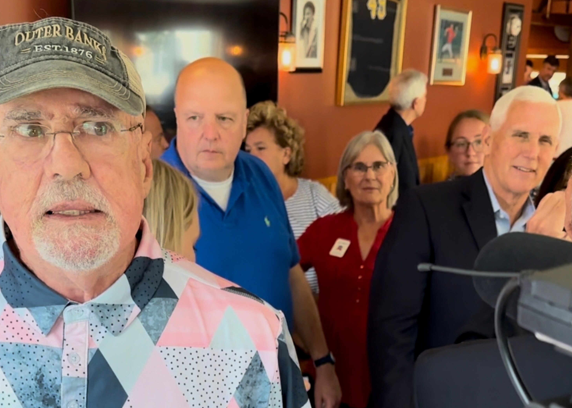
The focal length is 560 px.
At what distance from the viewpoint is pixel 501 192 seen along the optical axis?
172cm

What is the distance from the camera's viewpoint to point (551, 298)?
329mm

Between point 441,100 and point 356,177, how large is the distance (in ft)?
12.9

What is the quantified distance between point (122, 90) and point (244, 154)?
1.23 m

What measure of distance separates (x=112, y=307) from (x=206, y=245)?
2.94 ft

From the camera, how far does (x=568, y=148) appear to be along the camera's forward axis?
204 cm

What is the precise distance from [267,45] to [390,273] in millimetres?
2325

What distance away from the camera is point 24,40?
2.79 feet

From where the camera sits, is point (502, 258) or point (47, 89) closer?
point (502, 258)

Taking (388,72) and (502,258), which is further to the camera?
(388,72)

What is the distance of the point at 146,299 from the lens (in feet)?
2.95

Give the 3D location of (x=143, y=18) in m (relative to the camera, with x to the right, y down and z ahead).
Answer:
(-0.70, -0.91, 2.74)

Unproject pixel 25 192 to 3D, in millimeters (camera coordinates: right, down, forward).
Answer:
(-387, -17, 832)

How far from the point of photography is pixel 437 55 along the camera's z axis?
19.6 ft

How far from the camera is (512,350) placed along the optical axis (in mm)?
744

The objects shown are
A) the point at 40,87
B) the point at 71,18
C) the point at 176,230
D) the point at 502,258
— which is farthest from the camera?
the point at 71,18

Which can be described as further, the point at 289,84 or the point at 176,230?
the point at 289,84

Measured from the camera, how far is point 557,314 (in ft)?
1.07

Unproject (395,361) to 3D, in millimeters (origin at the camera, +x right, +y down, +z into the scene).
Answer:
(310, 444, 1574)

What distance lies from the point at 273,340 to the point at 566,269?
2.21ft

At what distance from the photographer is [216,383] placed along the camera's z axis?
0.90 m

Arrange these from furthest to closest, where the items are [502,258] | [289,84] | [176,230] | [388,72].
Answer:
[388,72], [289,84], [176,230], [502,258]

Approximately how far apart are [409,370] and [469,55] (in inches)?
229
